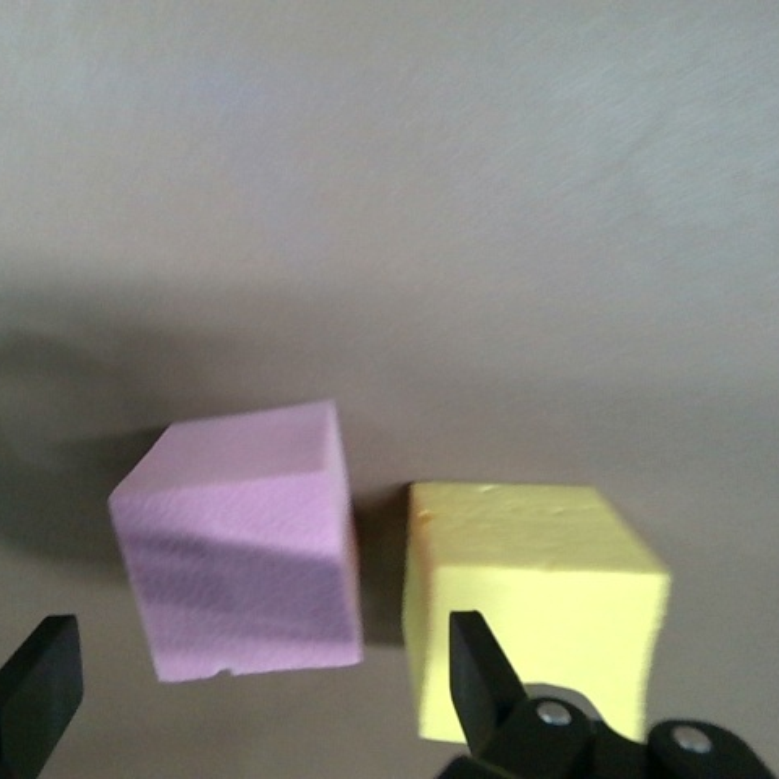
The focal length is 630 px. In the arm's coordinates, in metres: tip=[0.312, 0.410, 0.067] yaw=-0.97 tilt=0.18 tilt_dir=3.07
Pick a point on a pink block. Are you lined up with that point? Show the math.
Pink block: pixel (242, 544)
Spot straight below the gripper: (265, 620)
Offset right in the image ≈ -0.006 m
Offset up in the image ≈ 0.022 m
Image right, in the arm's axes = (cos(yaw), sin(yaw)) = (cos(-0.97), sin(-0.97)) = (0.565, -0.825)
Image up, in the arm's axes = (-sin(yaw), cos(yaw)) = (0.825, 0.565)
Move = offset right × image right + offset up × image up = -0.006 × (0.565, -0.825) + 0.022 × (0.825, 0.565) = (0.015, 0.017) m
Target = tip + move = (0.312, 0.410) + (0.015, 0.017) = (0.327, 0.427) m
Length of the move = √(0.015² + 0.017²) = 0.023 m
Lined up (within 0.02 m)? 0.023 ≥ 0.02, so no
